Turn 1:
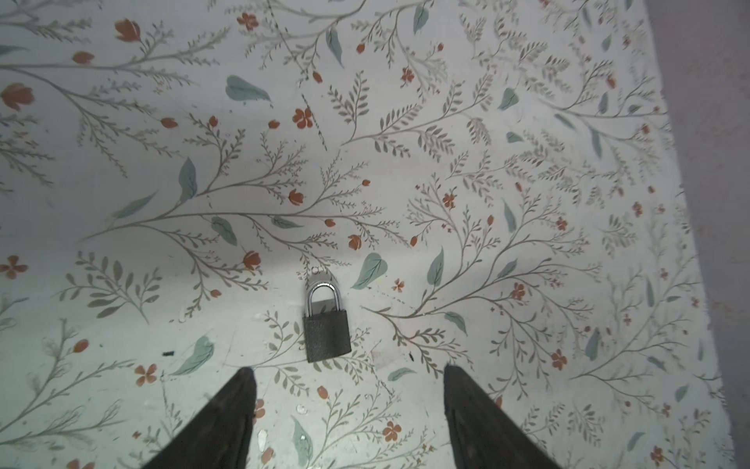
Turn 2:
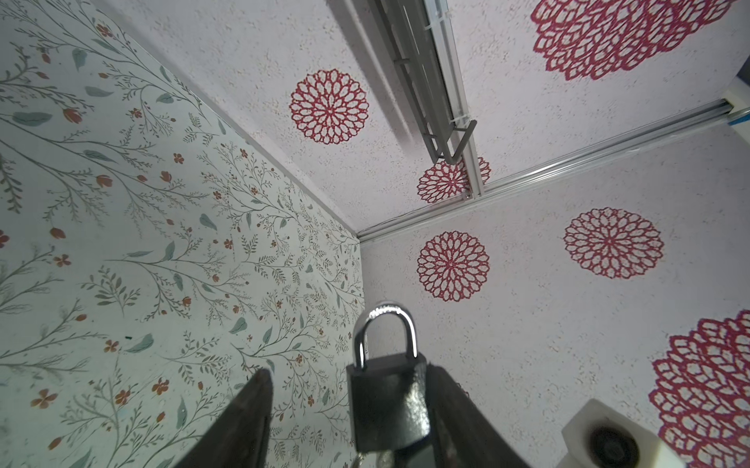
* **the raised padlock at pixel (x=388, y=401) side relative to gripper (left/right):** right
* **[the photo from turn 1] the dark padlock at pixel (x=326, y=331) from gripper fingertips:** 0.10 metres
